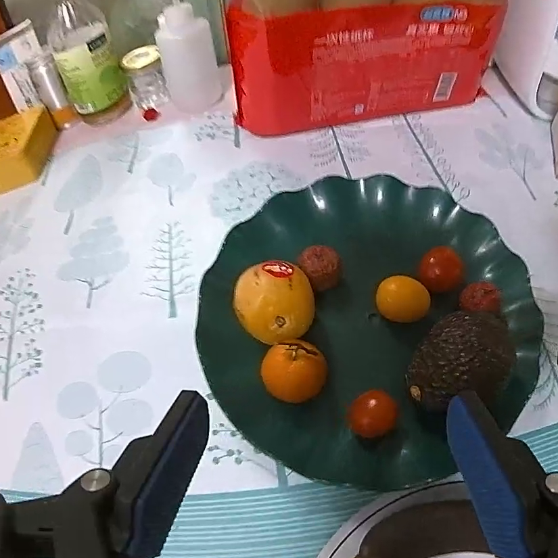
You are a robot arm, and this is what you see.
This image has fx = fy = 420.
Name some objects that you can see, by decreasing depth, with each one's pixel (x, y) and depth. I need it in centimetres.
white plastic squeeze bottle: [184, 40], 36.1 cm
green scalloped plate: [381, 226], 33.2 cm
red cherry tomato: [441, 270], 28.7 cm
orange fruit: [399, 298], 27.1 cm
orange fruit: [273, 301], 25.0 cm
orange fruit: [293, 371], 24.4 cm
red cherry tomato: [373, 414], 23.9 cm
dark brown avocado: [464, 350], 22.5 cm

